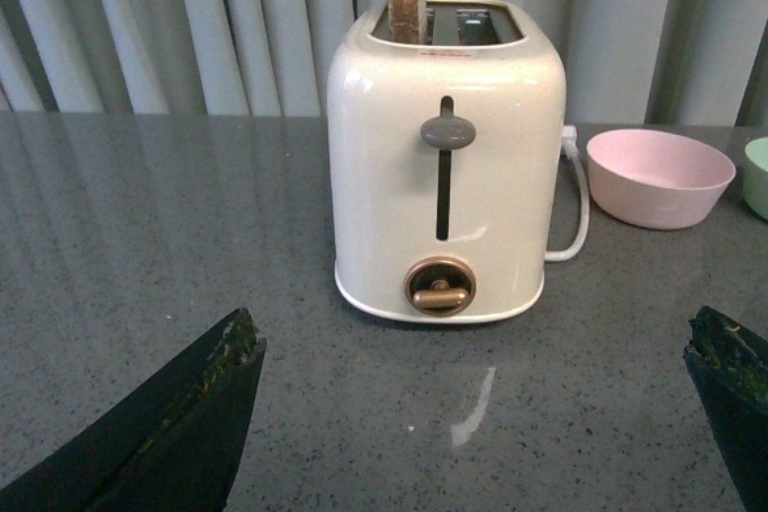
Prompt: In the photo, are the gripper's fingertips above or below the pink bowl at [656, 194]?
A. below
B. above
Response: A.

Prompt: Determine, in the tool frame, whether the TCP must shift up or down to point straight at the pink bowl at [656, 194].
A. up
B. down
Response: B.

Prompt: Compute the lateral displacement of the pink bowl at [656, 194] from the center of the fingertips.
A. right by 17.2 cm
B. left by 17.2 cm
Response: A.

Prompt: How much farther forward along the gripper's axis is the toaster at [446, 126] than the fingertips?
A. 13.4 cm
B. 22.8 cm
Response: A.

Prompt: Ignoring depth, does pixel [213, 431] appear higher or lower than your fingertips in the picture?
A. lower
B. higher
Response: A.

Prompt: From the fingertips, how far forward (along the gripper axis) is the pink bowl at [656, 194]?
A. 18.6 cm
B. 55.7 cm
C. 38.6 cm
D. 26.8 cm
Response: D.

